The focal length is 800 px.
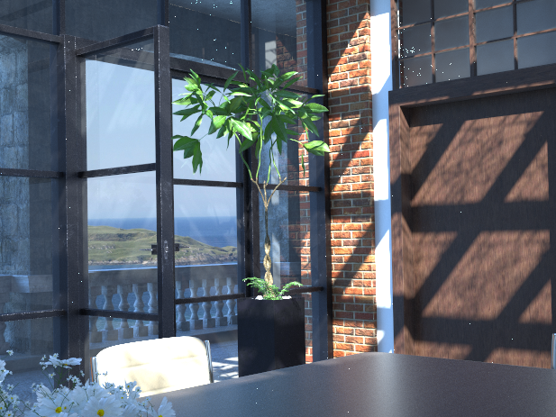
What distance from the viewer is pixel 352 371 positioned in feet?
9.28

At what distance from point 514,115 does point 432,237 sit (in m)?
1.09

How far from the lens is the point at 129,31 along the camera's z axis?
17.2 feet

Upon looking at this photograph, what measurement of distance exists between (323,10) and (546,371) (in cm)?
460

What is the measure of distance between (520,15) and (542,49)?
1.00 ft

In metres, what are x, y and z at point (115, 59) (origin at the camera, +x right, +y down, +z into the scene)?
(-0.95, -0.87, 4.62)

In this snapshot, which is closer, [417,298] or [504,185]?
[504,185]

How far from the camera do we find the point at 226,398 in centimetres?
235

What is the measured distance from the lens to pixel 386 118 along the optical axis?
21.4 ft

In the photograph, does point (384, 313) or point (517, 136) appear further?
point (384, 313)

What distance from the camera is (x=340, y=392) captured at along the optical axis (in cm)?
245

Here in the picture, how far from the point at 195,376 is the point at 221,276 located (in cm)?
291

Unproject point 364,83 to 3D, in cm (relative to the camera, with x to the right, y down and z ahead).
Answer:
(70, -102, 658)

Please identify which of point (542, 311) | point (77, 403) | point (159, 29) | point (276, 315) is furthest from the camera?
point (542, 311)

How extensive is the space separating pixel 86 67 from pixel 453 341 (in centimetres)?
340

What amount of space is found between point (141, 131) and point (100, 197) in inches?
20.7

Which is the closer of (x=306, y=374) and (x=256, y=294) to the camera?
(x=306, y=374)

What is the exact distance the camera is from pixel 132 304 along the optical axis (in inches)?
177

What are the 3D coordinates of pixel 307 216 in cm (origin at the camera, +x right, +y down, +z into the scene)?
(24, 7, 666)

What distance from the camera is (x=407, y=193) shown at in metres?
6.38

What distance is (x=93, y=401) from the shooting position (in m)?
1.04

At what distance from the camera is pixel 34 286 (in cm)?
460

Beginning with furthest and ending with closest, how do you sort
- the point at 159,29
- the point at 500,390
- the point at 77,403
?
the point at 159,29 > the point at 500,390 > the point at 77,403
